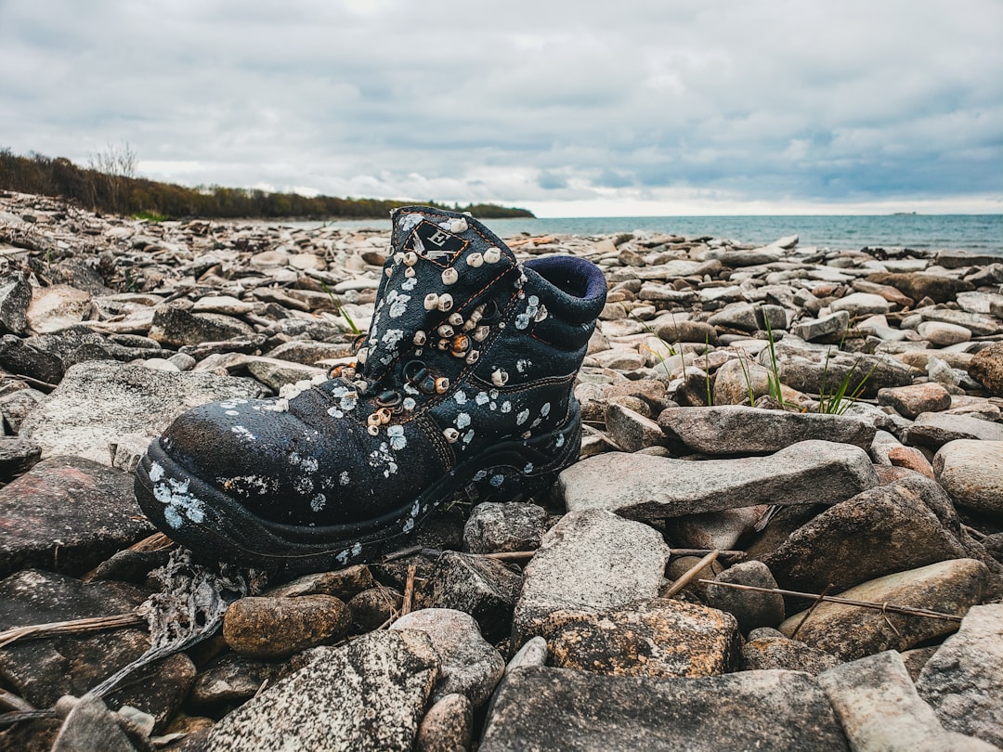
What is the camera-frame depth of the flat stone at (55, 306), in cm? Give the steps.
Edge pixels: (28, 309), (91, 309)
Real size across the view ≈ 9.2 cm
Apparent size = 91 - 28 = 63 px
Focal length ≈ 670 px
Distance from the camera = focal length × real size / apparent size = 670 × 9.2 / 63 = 97.8 cm
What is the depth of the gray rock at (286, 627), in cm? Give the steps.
Edge pixels: (222, 629), (350, 625)
Real size across the view ≈ 6.1 cm
Apparent size = √((350 - 222)² + (629 - 625)²) = 128 px
Distance from the camera = focal length × real size / apparent size = 670 × 6.1 / 128 = 31.9 cm
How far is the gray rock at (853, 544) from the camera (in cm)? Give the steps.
Edge pixels: (763, 562), (937, 515)
Real size across the view ≈ 9.6 cm
Apparent size = √((937 - 763)² + (562 - 515)²) = 180 px
Distance from the camera = focal length × real size / apparent size = 670 × 9.6 / 180 = 35.7 cm
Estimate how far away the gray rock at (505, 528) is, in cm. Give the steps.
Edge pixels: (463, 528), (547, 528)
Real size across the view ≈ 5.3 cm
Apparent size = 547 - 463 = 84 px
Distance from the camera = focal length × real size / apparent size = 670 × 5.3 / 84 = 42.3 cm
